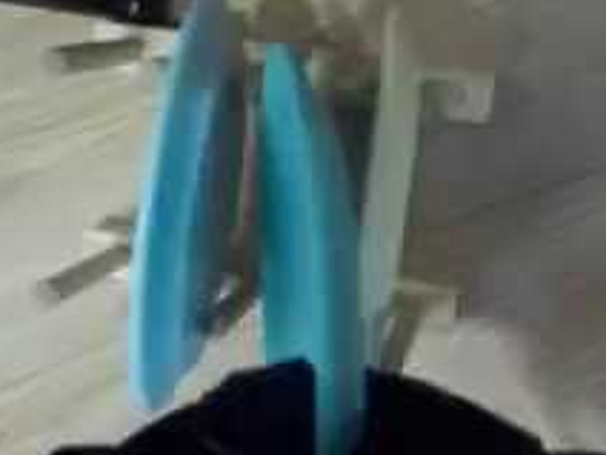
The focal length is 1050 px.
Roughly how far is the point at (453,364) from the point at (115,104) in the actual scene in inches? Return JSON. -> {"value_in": 5.7}
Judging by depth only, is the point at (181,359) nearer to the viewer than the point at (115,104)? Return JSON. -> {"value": true}
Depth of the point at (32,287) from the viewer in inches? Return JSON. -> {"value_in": 14.9}
